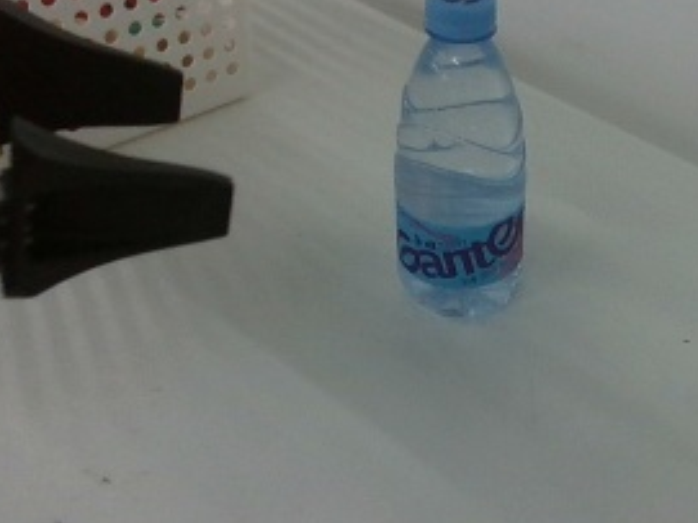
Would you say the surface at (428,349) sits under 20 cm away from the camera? no
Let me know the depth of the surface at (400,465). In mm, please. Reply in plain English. The surface at (400,465) sits 521 mm from the camera.
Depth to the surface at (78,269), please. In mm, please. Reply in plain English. In camera coordinates, the surface at (78,269) has a depth of 372 mm.
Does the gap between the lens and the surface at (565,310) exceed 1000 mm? no
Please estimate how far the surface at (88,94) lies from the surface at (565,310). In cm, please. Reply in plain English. The straight-line distance between the surface at (88,94) and the surface at (565,310) is 27.7 cm.
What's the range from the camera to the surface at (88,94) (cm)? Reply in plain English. The range from the camera to the surface at (88,94) is 44.3 cm.
